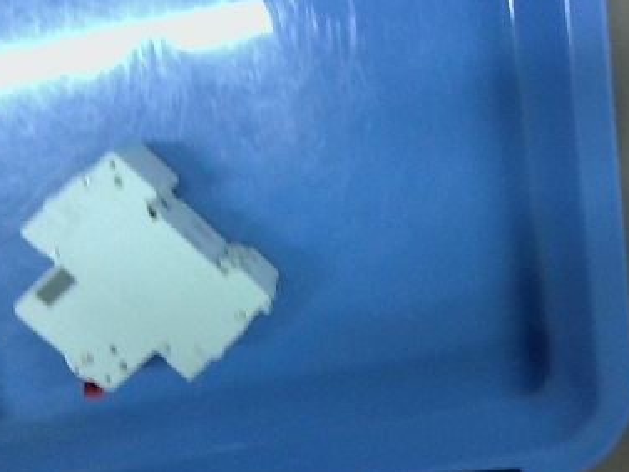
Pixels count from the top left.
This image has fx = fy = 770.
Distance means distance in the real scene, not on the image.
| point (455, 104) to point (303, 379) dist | 12.3 centimetres |
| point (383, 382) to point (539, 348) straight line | 6.4 centimetres |
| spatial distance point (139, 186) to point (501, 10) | 14.2 centimetres |
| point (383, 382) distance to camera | 30.9 centimetres |
